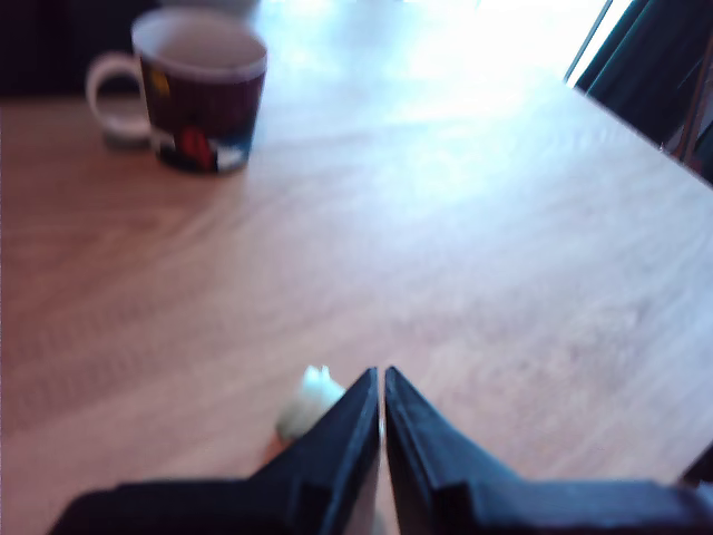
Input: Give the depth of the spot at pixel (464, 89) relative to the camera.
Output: Close to 54.4 centimeters.
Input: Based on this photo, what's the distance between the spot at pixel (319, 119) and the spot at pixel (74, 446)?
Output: 31.1 centimeters or so.
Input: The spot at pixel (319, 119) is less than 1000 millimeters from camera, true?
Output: yes
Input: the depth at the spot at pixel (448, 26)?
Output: That's 66.5 centimeters.
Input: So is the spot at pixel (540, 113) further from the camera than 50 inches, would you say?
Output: no
